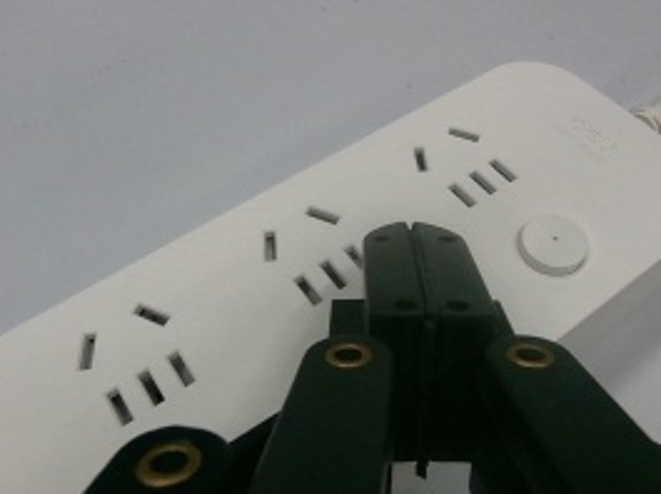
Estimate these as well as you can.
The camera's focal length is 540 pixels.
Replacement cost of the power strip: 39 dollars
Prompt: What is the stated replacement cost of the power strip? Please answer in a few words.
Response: 39 dollars

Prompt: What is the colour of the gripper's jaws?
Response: The gripper's jaws are black.

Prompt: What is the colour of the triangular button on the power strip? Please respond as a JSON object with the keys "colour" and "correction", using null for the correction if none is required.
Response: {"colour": "white", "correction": "The button is round, not triangular."}

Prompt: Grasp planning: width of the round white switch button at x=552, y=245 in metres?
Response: 0.015 m

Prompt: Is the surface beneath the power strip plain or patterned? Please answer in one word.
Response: Plain

